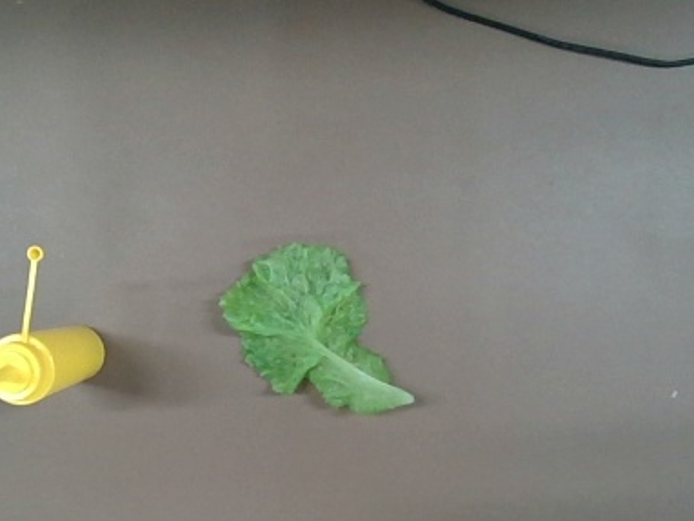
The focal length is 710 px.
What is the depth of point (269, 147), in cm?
58.6
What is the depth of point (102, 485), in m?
0.61
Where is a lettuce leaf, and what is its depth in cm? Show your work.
Position in the image: (311, 327)
Endpoints: (269, 252), (342, 408)
Size in the image = sqrt((342 - 269)**2 + (408 - 252)**2) = 172 px
True size ~ 14.3 cm
Distance = focal length * true size / size in the image = 710 * 14.3 / 172 = 59.0 cm
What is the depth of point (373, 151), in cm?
58.5
